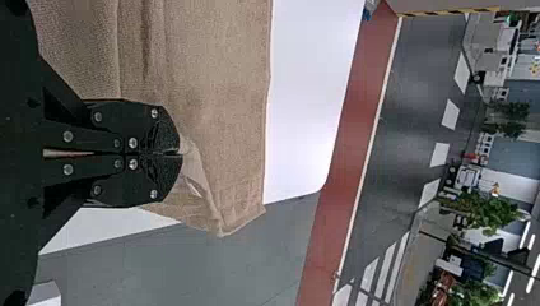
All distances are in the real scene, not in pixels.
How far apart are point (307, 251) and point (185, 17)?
96.41 inches

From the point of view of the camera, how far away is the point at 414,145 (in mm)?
4578

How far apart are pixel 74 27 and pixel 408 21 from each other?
3.48m

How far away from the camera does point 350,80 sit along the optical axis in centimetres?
231.6

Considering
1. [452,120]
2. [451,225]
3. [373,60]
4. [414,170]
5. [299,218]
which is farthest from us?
[451,225]

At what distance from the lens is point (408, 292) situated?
25.032 feet

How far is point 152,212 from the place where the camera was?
324mm

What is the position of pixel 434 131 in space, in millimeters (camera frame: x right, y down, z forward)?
(3252, -401, 5558)

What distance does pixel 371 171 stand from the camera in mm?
3252

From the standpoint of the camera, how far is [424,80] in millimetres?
4107

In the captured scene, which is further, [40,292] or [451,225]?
[451,225]

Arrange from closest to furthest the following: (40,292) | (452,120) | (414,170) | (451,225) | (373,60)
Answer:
(40,292)
(373,60)
(414,170)
(452,120)
(451,225)

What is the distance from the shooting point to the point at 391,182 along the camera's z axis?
4036 mm

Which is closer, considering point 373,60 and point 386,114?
point 373,60

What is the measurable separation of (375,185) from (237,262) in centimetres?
231.1

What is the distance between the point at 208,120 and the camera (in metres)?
0.35

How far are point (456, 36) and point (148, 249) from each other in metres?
6.01

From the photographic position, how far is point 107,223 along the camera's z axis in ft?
0.95

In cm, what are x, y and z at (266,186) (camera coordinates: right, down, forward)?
(-1.2, 6.0, 47.5)

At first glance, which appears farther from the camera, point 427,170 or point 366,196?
point 427,170

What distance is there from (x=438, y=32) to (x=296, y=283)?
13.273 feet

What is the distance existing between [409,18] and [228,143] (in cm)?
337.4

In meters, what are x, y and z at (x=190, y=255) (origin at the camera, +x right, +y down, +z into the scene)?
(-0.442, 0.549, 1.456)
